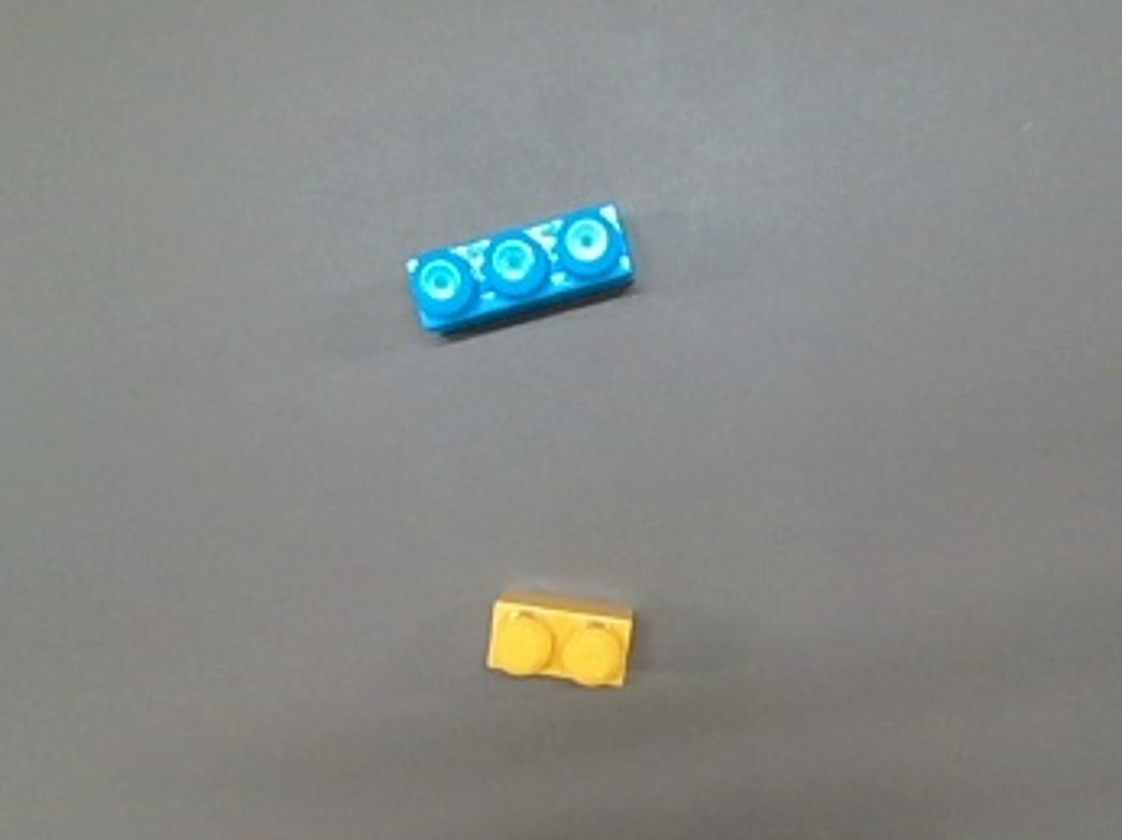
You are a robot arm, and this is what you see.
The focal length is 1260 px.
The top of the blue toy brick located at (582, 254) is 4.5 centimetres above the table.
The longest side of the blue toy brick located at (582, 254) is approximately 9.2 centimetres.
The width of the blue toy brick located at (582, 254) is 3.4 centimetres.
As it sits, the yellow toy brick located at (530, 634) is 4.8 centimetres tall.
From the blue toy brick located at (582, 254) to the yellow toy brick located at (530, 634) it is 16.6 centimetres.
